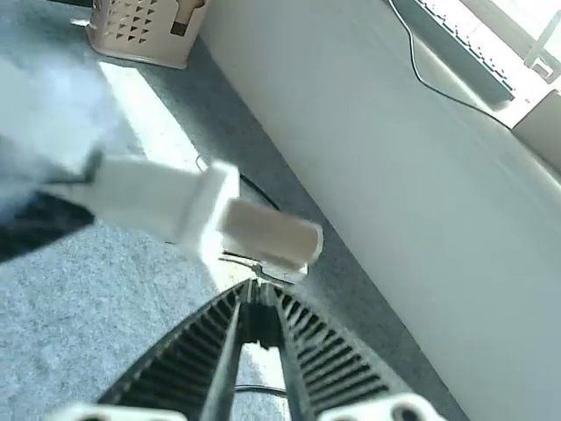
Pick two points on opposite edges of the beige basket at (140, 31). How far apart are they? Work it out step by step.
Actual span ≈ 14.8 cm
Opposite edges: (87, 34), (196, 34)
Span in the image = 196 - 87 = 109 px
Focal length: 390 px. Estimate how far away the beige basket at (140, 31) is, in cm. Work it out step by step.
Depth = focal length * actual span / span in the image = 390 * 14.8 / 109 = 53.0 cm
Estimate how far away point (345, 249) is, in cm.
55.9
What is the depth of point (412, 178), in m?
0.48
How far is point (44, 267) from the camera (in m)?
0.34
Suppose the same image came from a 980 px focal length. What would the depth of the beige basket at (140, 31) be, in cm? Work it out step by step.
Depth = focal length * actual span / span in the image = 980 * 14.8 / 109 = 133.1 cm
